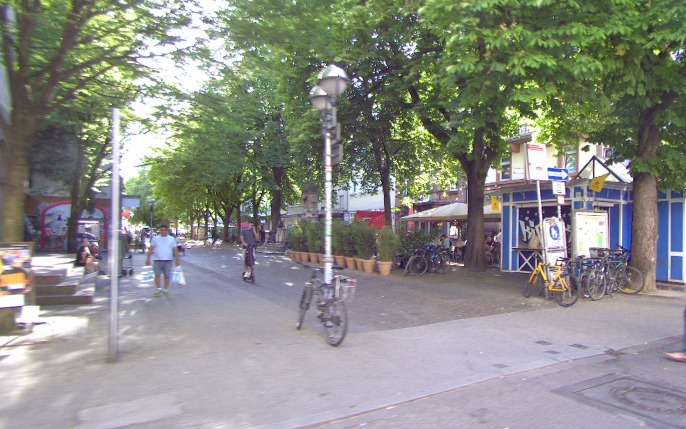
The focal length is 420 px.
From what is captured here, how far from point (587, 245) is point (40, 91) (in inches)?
435

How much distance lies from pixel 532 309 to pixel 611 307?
1629 mm

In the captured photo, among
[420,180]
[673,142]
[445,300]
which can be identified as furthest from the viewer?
[420,180]

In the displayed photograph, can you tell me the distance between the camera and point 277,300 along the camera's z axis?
931cm

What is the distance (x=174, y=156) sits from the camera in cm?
2185

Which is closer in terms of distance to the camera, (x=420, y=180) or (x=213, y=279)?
(x=213, y=279)

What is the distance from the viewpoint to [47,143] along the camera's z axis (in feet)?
92.4

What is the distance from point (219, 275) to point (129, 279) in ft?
8.76

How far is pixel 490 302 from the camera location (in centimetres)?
905

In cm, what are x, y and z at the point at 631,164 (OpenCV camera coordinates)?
(734, -123, 1060)

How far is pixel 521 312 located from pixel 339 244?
11119 mm

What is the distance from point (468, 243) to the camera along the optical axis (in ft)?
54.4

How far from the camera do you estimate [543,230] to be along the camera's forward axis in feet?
30.9

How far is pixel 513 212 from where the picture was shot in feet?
49.9

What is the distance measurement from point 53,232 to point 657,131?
32378 millimetres

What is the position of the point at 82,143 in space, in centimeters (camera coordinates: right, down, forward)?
(-1146, -299, 1911)

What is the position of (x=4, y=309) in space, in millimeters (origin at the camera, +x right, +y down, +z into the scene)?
(-4833, 1305, 6168)

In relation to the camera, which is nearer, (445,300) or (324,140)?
(324,140)

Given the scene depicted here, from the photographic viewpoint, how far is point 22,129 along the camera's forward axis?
615cm

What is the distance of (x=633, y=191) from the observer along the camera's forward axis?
36.4ft

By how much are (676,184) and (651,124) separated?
2088 mm

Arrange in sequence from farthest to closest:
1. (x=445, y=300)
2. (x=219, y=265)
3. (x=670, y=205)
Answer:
(x=219, y=265) → (x=670, y=205) → (x=445, y=300)

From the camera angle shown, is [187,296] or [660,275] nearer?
[187,296]
